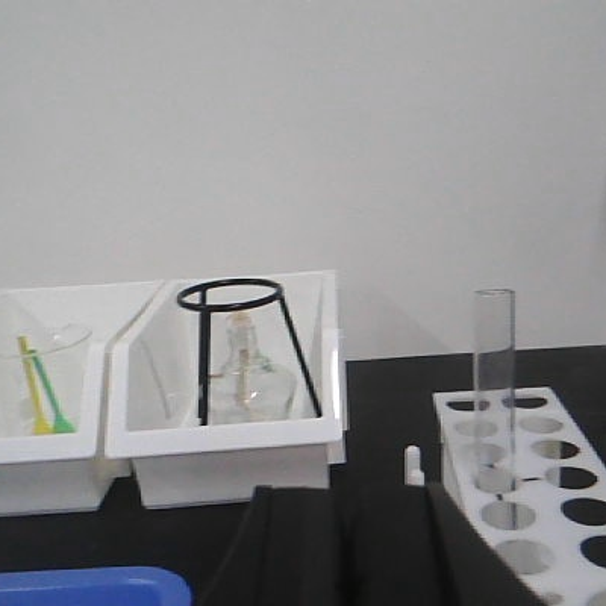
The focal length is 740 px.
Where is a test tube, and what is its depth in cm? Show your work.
Position in the image: (493, 362)
Edges: (493, 290), (493, 491)
Size in the image = 491 − 290 = 201 px
Real size ≈ 9.3 cm
Distance = focal length × real size ÷ size in the image = 740 × 9.3 ÷ 201 = 34.2 cm
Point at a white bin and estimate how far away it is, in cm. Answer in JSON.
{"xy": [187, 462], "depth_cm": 50.3}
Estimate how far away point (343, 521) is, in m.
0.102
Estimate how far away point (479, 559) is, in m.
0.091
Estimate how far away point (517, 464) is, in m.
0.360
